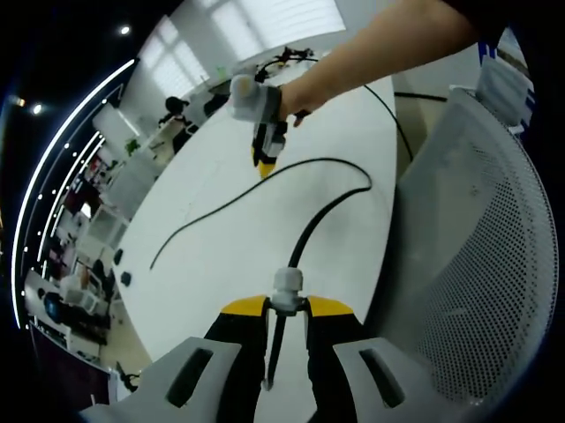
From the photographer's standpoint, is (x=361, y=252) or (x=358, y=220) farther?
(x=358, y=220)

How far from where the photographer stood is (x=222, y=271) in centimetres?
37.8

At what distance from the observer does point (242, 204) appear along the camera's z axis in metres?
0.468

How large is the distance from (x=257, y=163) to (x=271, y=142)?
0.096 meters

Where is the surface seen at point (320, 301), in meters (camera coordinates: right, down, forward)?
(0.020, 0.052, 0.099)

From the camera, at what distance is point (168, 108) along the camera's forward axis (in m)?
1.765

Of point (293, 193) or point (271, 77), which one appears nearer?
point (293, 193)

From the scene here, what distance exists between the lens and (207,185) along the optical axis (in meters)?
0.598

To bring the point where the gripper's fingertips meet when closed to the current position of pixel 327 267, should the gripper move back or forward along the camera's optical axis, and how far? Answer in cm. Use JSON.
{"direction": "forward", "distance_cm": 18.3}

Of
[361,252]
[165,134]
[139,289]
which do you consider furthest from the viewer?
[165,134]

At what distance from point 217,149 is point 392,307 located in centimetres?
79.4

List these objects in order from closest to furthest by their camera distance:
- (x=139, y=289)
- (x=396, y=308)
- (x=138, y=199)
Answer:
(x=396, y=308), (x=139, y=289), (x=138, y=199)

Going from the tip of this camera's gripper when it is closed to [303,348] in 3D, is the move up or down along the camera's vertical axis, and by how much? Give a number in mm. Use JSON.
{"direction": "down", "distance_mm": 155}

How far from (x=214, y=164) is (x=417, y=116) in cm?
197.5

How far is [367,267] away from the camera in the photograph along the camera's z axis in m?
0.271

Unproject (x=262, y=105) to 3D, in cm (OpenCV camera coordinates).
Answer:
(-3.1, -14.9, 22.8)

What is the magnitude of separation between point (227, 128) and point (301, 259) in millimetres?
787

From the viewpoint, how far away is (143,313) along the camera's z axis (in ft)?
1.324

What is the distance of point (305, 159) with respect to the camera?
0.468 meters

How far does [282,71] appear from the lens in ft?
3.900

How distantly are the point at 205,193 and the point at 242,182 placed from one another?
0.501 ft

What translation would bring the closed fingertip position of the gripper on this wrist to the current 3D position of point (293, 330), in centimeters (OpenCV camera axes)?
(1.0, 13.2, 14.4)

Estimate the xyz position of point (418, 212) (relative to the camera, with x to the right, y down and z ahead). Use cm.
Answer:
(20.9, 0.0, 23.9)

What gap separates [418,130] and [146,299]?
7.120 feet

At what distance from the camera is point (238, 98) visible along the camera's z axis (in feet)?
0.709

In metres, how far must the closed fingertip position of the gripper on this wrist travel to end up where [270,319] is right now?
0.213

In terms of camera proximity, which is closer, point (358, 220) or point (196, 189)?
point (358, 220)
